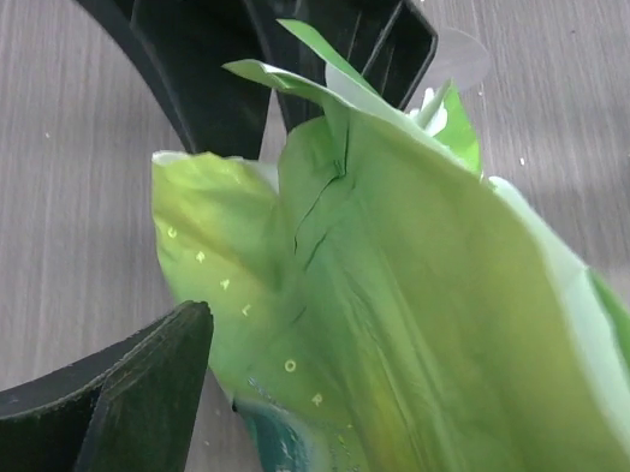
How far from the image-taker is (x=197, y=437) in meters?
0.324

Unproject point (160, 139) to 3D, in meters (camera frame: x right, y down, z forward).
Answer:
(-0.122, -0.076, 0.384)

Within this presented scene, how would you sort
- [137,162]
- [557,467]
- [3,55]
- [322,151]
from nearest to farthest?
[557,467], [322,151], [137,162], [3,55]

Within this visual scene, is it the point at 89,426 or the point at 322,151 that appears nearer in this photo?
the point at 89,426

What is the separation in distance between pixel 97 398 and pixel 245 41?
6.77 inches

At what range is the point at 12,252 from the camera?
1.178 feet

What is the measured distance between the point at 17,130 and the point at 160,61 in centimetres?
27.4

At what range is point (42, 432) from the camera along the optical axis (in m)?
0.062

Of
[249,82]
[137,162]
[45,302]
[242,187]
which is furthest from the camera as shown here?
[137,162]

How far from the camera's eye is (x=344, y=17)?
0.500 ft

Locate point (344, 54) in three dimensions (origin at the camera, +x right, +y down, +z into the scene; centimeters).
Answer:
(1.0, -5.8, 15.2)

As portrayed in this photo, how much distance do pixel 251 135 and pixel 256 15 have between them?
8.0 cm

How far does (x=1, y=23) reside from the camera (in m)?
0.411

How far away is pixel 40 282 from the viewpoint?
0.353 m

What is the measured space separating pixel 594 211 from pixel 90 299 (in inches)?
15.60

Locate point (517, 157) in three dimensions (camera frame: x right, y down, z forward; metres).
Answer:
(0.166, -0.064, 0.382)

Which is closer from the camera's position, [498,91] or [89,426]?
[89,426]

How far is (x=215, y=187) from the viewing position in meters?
0.166

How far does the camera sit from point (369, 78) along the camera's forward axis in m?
0.157

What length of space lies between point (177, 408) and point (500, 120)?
363mm

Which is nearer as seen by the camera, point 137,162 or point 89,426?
point 89,426

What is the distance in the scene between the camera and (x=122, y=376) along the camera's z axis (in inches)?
3.43
